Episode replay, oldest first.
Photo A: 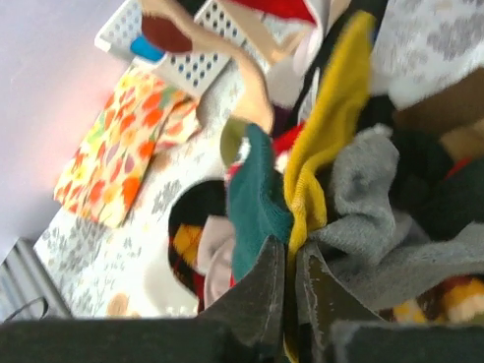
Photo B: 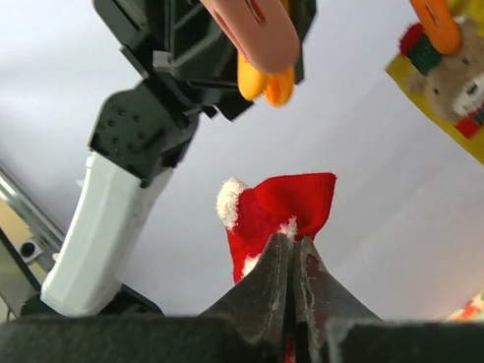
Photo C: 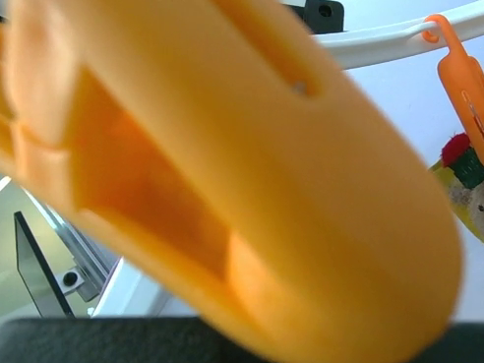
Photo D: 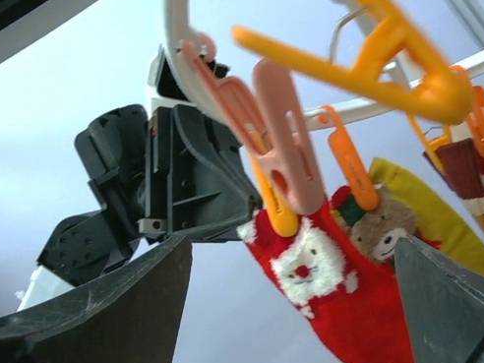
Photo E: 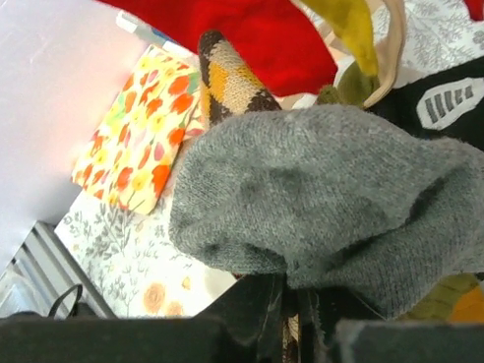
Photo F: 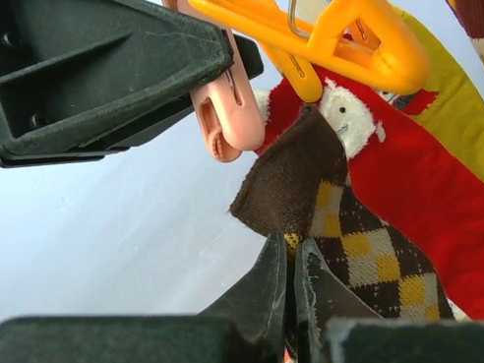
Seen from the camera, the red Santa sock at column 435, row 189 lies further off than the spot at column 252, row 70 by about 9 centimetres.
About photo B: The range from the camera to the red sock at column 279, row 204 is 17 centimetres.
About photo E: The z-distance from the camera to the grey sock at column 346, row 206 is 9 centimetres.
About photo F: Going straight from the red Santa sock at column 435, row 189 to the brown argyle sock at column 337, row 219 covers 13 centimetres.
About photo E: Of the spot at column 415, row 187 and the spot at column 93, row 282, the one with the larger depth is the spot at column 93, row 282.
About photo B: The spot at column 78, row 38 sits 73 centimetres from the camera.
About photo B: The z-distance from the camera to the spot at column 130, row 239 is 42 centimetres.
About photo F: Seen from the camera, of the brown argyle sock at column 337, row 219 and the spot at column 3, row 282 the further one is the spot at column 3, row 282.
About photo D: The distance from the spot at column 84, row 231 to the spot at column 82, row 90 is 47 centimetres.
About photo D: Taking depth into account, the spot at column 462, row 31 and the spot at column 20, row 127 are 83 centimetres apart.
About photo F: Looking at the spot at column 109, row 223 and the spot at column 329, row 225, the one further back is the spot at column 109, row 223.
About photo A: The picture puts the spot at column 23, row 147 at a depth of 73 centimetres.
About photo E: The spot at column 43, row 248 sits 71 centimetres from the camera.
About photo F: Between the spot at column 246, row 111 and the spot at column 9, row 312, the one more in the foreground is the spot at column 246, row 111.
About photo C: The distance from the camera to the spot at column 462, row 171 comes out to 20 centimetres.
